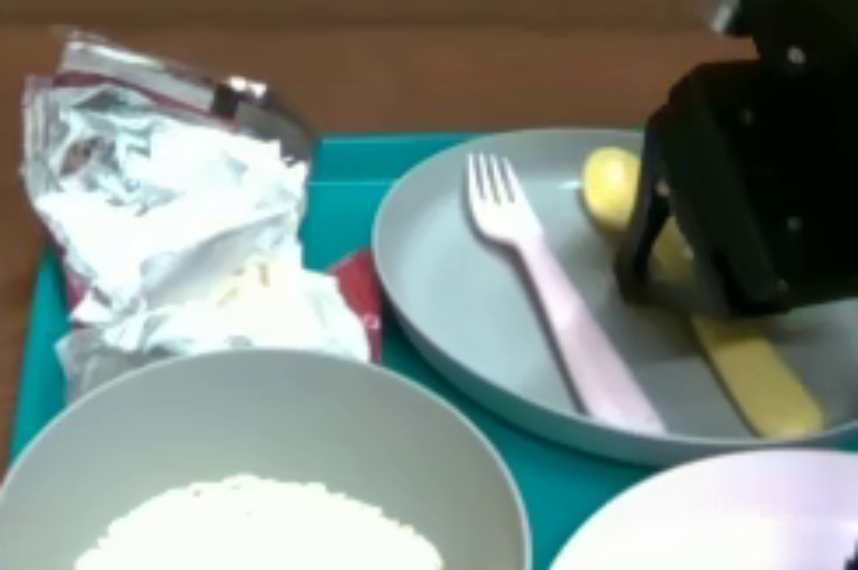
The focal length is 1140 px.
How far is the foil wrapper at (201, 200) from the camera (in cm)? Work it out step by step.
True size ≈ 8.6 cm
Opposite edges: (52, 232), (305, 179)
Size in pixels = √((305 − 52)² + (232 − 179)²) = 258 px
Distance from the camera = focal length × true size / size in pixels = 1140 × 8.6 / 258 = 38.0 cm
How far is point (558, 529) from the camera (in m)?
0.314
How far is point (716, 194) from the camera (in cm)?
31.1
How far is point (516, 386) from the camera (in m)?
0.364
